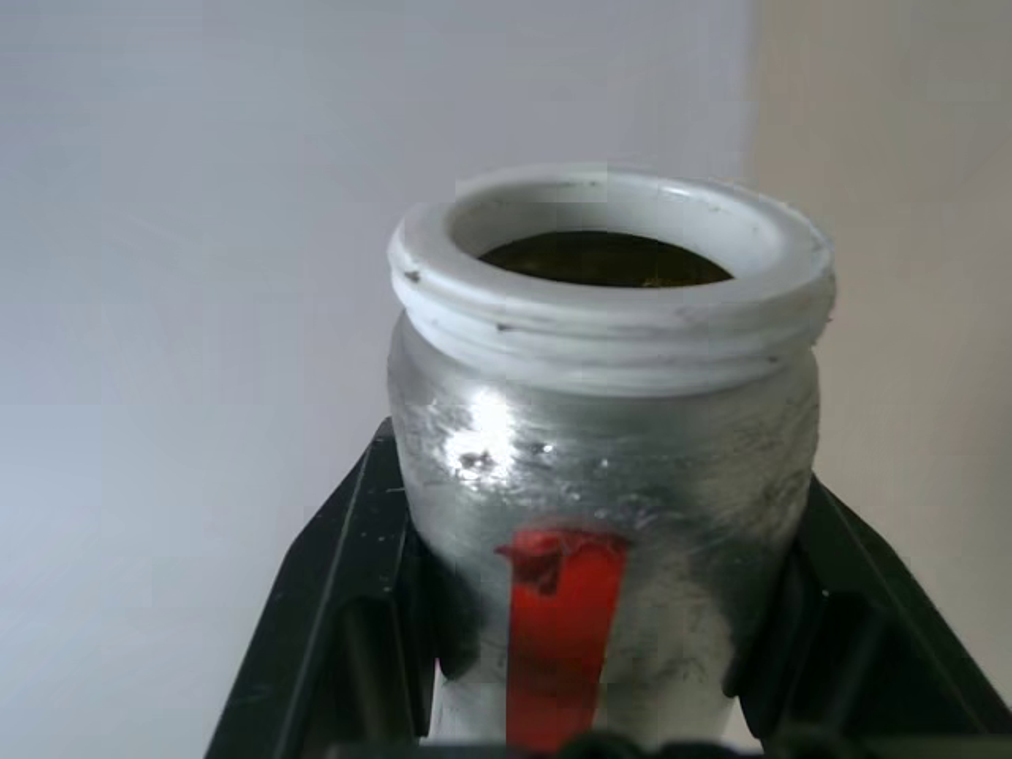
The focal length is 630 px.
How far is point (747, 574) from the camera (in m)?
0.06
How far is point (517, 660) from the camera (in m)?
0.06
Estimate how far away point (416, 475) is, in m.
0.06
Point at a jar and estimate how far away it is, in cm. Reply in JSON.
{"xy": [603, 460], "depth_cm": 5.3}
